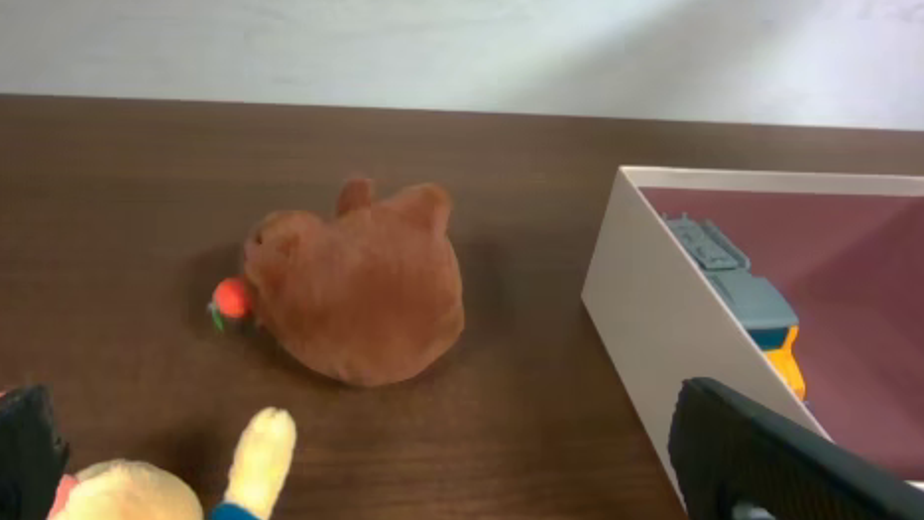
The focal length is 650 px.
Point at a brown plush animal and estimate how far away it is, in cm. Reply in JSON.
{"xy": [351, 274], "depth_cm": 29.8}
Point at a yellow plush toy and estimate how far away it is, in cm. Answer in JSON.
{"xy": [129, 503], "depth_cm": 19.8}
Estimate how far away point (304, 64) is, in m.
0.606
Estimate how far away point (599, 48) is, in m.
0.612
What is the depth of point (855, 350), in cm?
36.7
